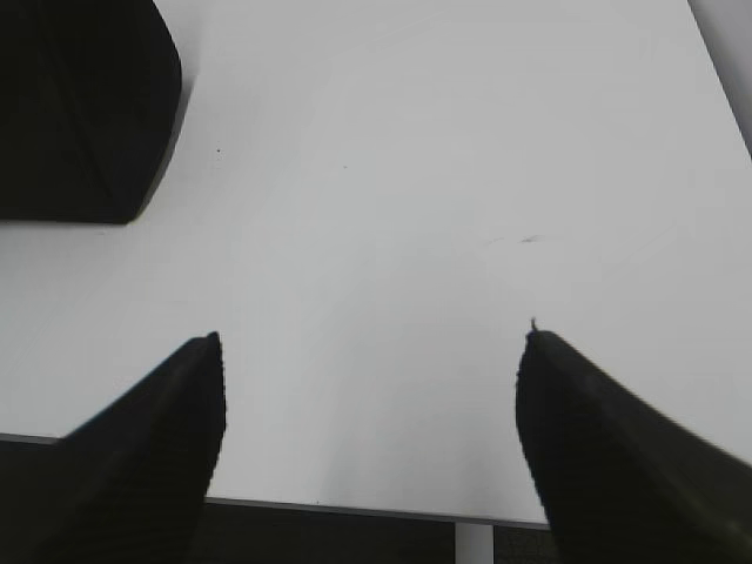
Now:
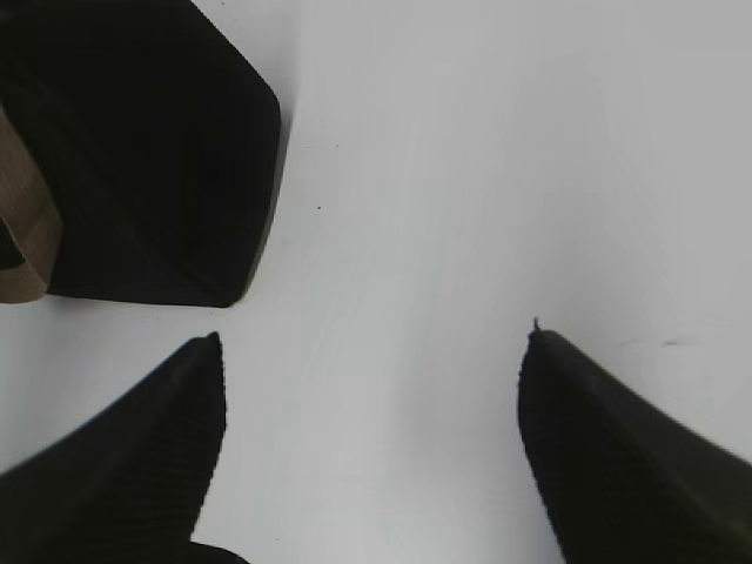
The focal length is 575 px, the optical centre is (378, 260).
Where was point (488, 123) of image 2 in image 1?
[370, 93]
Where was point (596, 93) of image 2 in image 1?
[455, 76]
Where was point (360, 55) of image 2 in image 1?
[259, 46]
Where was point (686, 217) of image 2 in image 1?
[531, 155]
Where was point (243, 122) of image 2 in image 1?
[150, 62]
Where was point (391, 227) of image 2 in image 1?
[285, 162]
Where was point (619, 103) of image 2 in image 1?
[474, 83]
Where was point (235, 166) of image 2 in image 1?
[138, 91]
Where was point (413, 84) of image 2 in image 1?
[305, 66]
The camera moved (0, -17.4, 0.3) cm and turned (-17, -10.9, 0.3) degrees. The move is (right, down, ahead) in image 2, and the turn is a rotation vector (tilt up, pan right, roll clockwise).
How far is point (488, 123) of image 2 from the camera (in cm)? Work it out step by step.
Match in image 1: (370, 93)
Lens distortion: small
With the camera's turn undone = (370, 93) rotated by (17, 10.9, -0.3) degrees = (487, -122)
Parallax in y = -122 - 123 = -245 px
Pixels from centre = -122 - 260 = -382 px
Depth = (focal length · move down - pixels from centre · move ahead) / parallax = (575 · (-17.4) - (-382) · 0.3) / (-245) = (-10005 - (-114.6)) / (-245) = -9890.4 / (-245) = 40.4 cm
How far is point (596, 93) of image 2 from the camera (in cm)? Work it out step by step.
Match in image 1: (455, 76)
Lens distortion: small
With the camera's turn undone = (455, 76) rotated by (17, 10.9, -0.3) degrees = (593, -156)
Parallax in y = -156 - 93 = -249 px
Pixels from centre = -156 - 260 = -416 px
Depth = (focal length · move down - pixels from centre · move ahead) / parallax = (575 · (-17.4) - (-416) · 0.3) / (-249) = (-10005 - (-124.8)) / (-249) = -9880.2 / (-249) = 39.7 cm
